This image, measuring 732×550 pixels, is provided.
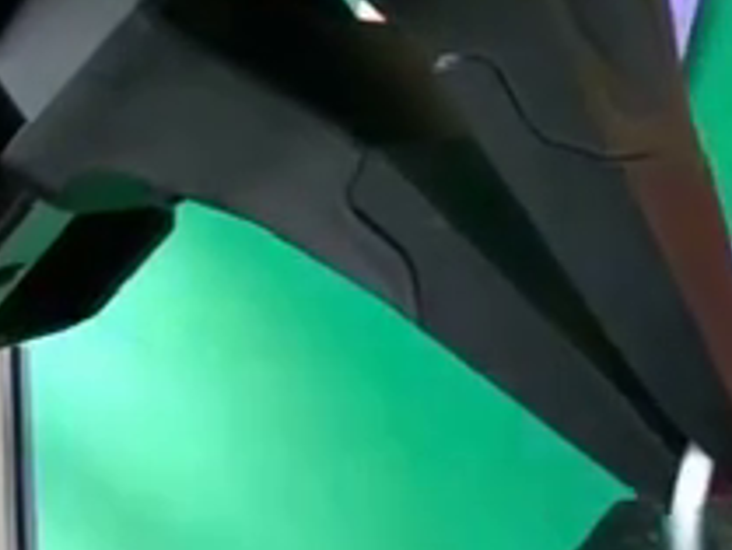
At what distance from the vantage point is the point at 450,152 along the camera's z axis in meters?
0.13

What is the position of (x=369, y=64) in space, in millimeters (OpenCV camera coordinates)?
(1, -24, 133)

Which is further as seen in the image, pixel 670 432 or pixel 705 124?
pixel 705 124

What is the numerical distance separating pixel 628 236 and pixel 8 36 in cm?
6.9

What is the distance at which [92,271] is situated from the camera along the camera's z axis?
7.55 inches

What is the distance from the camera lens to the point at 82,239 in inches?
7.16

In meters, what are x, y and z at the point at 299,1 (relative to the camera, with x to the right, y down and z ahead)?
(-0.007, -0.031, 0.136)

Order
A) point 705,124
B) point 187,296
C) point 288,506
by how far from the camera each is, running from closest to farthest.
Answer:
point 705,124 < point 288,506 < point 187,296

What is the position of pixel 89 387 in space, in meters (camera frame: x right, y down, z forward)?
(-0.110, 0.047, 0.493)

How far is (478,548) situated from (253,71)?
0.797 feet

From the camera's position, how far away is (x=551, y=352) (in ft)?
0.38

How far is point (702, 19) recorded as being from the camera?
36.4 cm

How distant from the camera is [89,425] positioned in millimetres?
483

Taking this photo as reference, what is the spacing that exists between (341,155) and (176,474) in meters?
0.34

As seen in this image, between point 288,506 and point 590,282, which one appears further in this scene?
point 288,506

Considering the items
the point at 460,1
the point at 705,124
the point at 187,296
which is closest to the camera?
the point at 460,1

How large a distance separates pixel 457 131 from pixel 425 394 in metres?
0.25

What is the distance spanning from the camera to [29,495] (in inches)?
19.19

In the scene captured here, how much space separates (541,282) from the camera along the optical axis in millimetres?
118

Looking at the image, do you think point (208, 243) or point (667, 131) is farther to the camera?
point (208, 243)

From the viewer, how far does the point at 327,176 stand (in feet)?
0.40

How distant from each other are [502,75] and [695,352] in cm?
3.3

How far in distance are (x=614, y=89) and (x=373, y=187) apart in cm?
2.6
